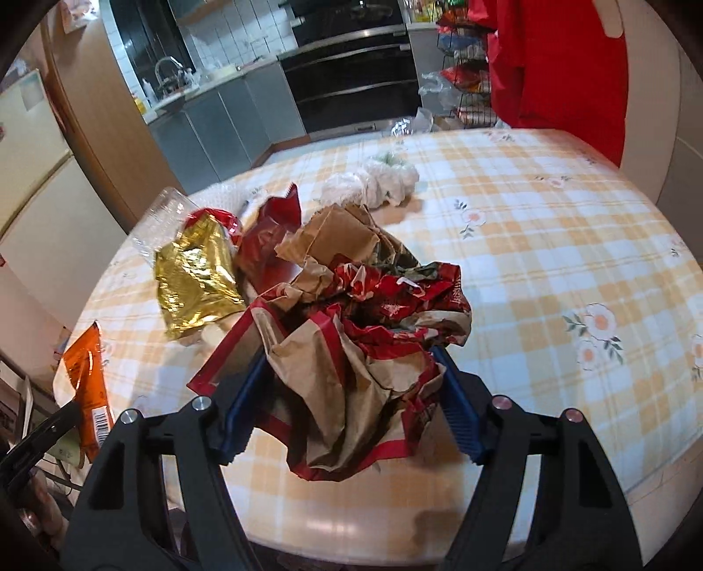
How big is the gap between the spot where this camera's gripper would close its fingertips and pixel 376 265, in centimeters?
4.7

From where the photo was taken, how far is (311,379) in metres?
0.089

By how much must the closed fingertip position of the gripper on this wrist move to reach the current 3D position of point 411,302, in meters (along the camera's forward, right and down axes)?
(-0.005, 0.026, -0.027)

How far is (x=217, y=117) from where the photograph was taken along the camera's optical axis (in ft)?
4.324

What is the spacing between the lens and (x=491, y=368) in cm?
17.3

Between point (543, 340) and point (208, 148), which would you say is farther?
point (208, 148)

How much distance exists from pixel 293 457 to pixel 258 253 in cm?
17.5

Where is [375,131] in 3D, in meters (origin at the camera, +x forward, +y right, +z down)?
(1.789, 0.176, -1.114)

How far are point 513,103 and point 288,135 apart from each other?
1819 millimetres

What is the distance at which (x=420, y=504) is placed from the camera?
126mm

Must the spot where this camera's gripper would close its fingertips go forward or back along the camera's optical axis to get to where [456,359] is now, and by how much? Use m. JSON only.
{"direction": "forward", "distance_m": 0.056}

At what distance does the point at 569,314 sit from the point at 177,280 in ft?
1.294

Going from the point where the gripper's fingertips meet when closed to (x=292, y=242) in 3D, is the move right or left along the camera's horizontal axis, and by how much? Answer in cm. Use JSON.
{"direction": "left", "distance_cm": 3.5}

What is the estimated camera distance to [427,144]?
0.417m

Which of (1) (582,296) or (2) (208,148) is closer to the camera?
(1) (582,296)

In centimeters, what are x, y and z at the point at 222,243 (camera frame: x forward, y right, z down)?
(25.4, -13.2, -3.9)

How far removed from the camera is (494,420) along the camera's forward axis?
6.5 centimetres

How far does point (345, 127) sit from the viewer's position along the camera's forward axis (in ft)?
5.916

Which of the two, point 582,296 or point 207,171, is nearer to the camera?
point 582,296

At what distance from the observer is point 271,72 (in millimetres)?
1457

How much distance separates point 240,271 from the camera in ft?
0.827

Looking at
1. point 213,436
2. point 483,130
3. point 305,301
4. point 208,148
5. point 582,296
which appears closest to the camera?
point 213,436

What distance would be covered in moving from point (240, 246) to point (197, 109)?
154.7 centimetres

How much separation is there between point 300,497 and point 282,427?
110 mm

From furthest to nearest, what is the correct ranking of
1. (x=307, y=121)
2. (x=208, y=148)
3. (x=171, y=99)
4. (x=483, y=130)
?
(x=307, y=121) → (x=208, y=148) → (x=171, y=99) → (x=483, y=130)

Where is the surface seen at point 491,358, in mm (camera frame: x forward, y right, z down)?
(178, 104, 57)

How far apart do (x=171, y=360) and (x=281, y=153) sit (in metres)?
2.067
